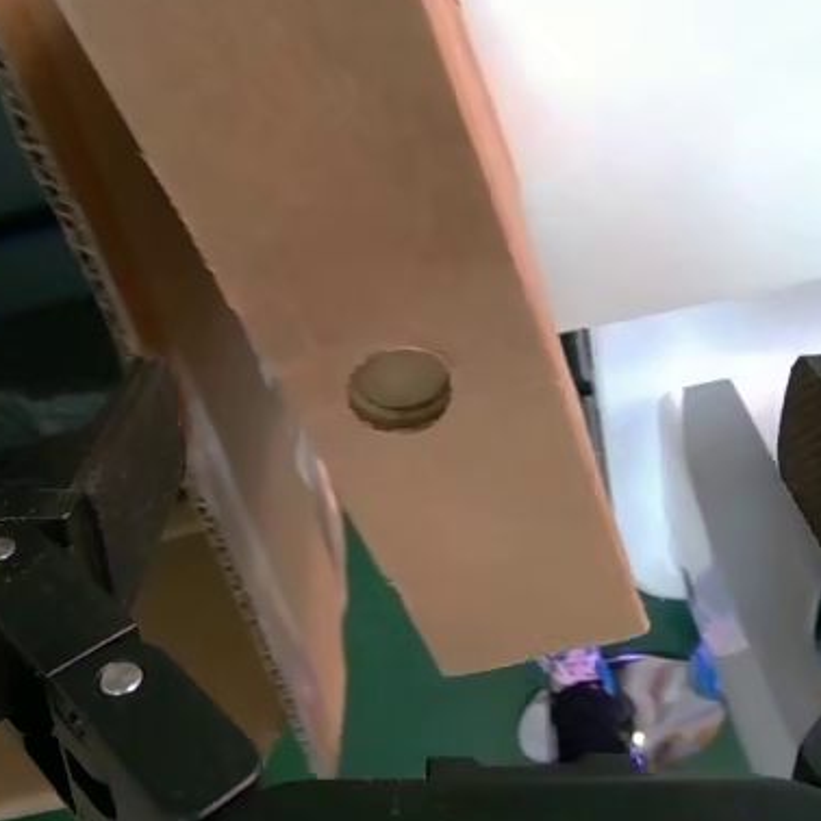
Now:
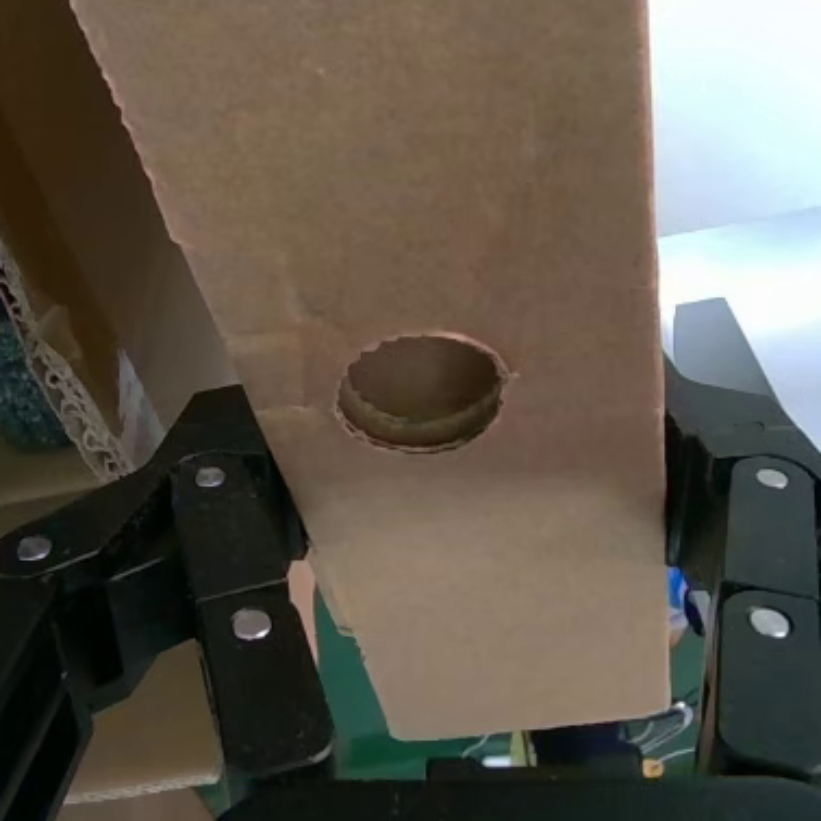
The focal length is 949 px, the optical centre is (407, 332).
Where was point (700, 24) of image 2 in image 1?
[664, 137]
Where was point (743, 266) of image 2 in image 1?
[747, 347]
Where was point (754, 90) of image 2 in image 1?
[715, 189]
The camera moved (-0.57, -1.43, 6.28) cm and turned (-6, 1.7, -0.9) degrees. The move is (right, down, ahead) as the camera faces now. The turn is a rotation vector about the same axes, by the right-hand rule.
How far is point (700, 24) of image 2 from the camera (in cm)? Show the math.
Match in image 1: (664, 137)
Lens distortion: small
Without the rotation = (664, 137) rotated by (6, -1.7, 0.9) degrees = (644, 37)
Parallax in x = 644 - 700 = -56 px
Pixels from centre = 644 - 407 = 237 px
Depth = (focal length * move right - pixels from centre * move ahead) / parallax = (949 * (-0.57) - 237 * 6.28) / (-56) = (-540.93 - 1488.36) / (-56) = -2029.29 / (-56) = 36.2 cm
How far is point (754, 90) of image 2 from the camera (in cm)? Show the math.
Match in image 1: (715, 189)
Lens distortion: small
Without the rotation = (715, 189) rotated by (6, -1.7, 0.9) degrees = (693, 92)
Parallax in x = 693 - 754 = -61 px
Pixels from centre = 693 - 407 = 286 px
Depth = (focal length * move right - pixels from centre * move ahead) / parallax = (949 * (-0.57) - 286 * 6.28) / (-61) = (-540.93 - 1796.08) / (-61) = -2337.01 / (-61) = 38.3 cm
